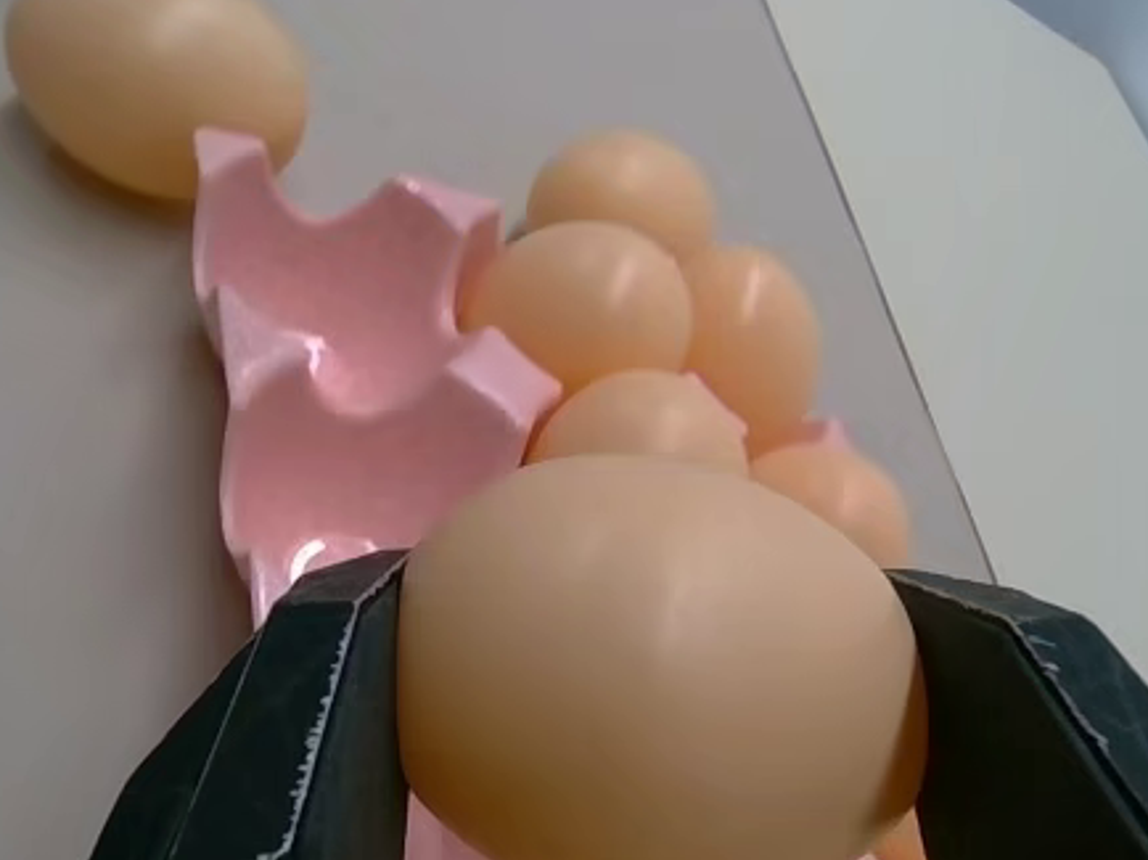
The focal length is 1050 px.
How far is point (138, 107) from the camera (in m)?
0.17
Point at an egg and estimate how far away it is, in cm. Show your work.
Position in the image: (141, 48)
Edges: (14, 76), (305, 76)
Size in pixels = 305 - 14 = 291 px
Physical size ≈ 4.7 cm
Depth = focal length × physical size / size in pixels = 1050 × 4.7 / 291 = 17.0 cm
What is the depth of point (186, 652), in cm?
15.3
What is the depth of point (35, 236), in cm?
17.2
